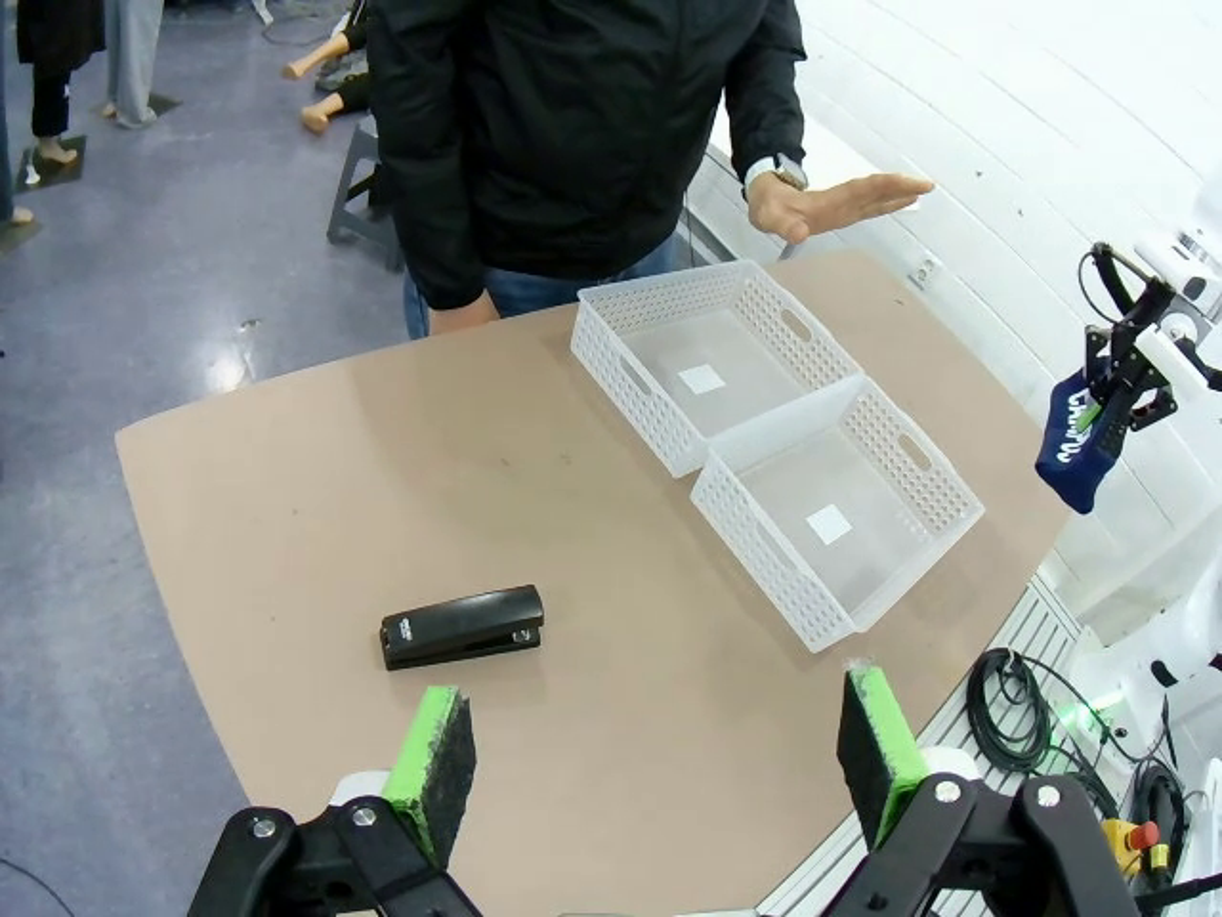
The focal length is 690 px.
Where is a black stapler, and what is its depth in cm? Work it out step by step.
Position in the image: (493, 621)
Endpoints: (383, 643), (542, 614)
Size in the image = √((542 − 383)² + (643 − 614)²) = 162 px
Real size ≈ 11.4 cm
Distance from the camera = focal length × real size / size in the image = 690 × 11.4 / 162 = 48.6 cm
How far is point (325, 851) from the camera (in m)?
0.09
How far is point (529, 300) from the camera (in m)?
0.82
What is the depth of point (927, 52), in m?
1.59
